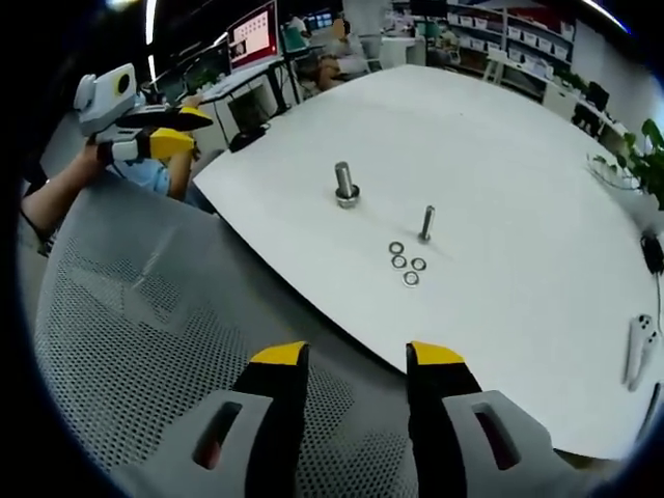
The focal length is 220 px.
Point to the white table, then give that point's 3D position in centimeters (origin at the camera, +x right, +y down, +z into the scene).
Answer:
(498, 156), at (31.2, -19.2, 35.1)

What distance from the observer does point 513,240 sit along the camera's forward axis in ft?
0.820

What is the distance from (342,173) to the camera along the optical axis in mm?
275

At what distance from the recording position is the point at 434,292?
23.4 cm

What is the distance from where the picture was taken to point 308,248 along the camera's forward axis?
291 mm

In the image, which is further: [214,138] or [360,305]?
[214,138]

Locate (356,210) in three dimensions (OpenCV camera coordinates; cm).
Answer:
(1.1, -5.5, 31.5)

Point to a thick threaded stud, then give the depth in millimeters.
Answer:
(346, 183), 288 millimeters

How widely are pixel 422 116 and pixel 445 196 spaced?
0.297 meters

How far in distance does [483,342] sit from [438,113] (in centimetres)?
54.3

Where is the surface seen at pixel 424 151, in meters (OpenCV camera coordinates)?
(0.144, -0.183, 0.373)

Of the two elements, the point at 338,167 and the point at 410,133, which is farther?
the point at 410,133

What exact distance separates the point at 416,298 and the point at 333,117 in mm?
495

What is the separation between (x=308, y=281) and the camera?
0.867ft

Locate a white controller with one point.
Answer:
(636, 344)

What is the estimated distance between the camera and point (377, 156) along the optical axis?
38.0 cm

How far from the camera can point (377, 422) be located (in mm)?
167

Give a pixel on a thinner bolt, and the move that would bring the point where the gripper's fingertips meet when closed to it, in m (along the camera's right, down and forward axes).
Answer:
(426, 223), offset (0.079, -0.084, 0.114)

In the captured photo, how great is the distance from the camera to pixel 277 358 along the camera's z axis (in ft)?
0.280

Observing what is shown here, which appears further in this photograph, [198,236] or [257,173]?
[257,173]

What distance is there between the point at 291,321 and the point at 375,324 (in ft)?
0.324
